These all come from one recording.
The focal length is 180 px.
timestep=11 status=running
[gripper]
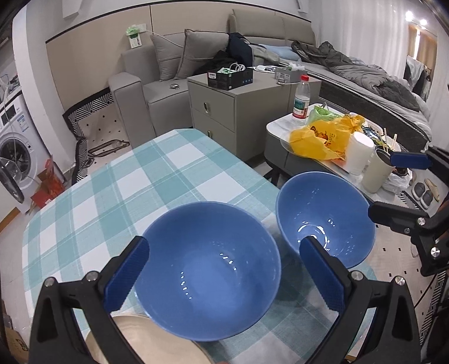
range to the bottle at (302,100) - 65 cm.
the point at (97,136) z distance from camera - 147 cm.
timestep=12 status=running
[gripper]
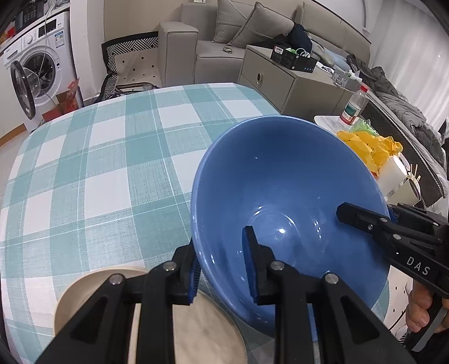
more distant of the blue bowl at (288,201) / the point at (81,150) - The point at (81,150).
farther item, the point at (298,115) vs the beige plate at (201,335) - The point at (298,115).
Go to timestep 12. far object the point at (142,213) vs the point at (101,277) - The point at (142,213).
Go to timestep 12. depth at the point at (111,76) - 124 cm.
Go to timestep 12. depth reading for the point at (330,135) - 15 cm.
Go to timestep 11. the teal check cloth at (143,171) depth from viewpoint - 42 cm.
